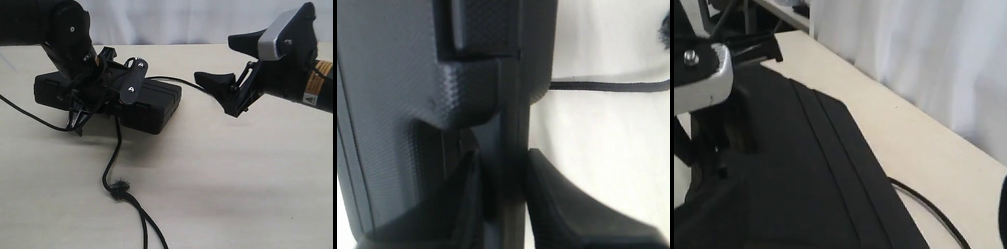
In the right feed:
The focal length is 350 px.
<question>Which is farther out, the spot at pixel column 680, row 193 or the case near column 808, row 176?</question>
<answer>the spot at pixel column 680, row 193</answer>
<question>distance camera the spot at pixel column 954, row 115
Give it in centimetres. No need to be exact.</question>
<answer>about 60 centimetres</answer>
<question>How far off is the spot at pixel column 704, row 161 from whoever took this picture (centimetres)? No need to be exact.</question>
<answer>about 29 centimetres</answer>
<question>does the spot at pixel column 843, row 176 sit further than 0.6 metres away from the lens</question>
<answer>no</answer>
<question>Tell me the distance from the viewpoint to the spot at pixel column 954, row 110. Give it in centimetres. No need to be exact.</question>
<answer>about 59 centimetres</answer>
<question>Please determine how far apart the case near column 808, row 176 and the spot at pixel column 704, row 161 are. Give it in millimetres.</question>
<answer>about 87 millimetres</answer>
